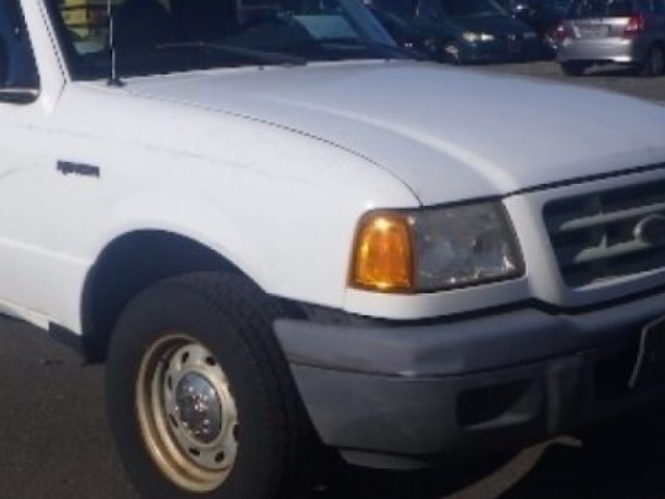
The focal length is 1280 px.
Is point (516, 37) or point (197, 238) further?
point (516, 37)

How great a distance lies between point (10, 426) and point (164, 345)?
1.33 meters

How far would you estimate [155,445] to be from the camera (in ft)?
13.6

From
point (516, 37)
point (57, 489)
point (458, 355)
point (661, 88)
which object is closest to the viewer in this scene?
point (458, 355)

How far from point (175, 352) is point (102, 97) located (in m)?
0.92

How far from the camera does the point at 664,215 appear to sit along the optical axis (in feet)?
13.2

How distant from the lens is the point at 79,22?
4607 millimetres

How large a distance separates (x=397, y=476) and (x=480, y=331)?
121 cm

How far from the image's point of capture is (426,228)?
3.49 m

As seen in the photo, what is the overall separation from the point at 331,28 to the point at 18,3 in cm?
136

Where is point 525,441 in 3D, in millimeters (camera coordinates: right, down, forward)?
(530, 529, 3647)

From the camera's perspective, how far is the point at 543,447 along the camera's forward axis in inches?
188

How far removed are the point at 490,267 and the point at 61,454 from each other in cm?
197

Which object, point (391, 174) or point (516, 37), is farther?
point (516, 37)

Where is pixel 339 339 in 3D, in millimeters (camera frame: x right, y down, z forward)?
(16, 242, 3503)

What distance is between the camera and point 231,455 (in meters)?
3.95

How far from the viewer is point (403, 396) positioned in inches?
136

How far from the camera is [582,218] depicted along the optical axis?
3788 millimetres

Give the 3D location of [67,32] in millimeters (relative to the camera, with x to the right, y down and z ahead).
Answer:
(-956, -784, 4558)

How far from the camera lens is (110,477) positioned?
4516 mm

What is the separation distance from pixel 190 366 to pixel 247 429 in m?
0.37

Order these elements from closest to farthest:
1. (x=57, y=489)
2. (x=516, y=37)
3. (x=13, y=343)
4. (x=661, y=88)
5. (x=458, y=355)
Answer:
(x=458, y=355) < (x=57, y=489) < (x=13, y=343) < (x=661, y=88) < (x=516, y=37)

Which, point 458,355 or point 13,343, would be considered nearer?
point 458,355
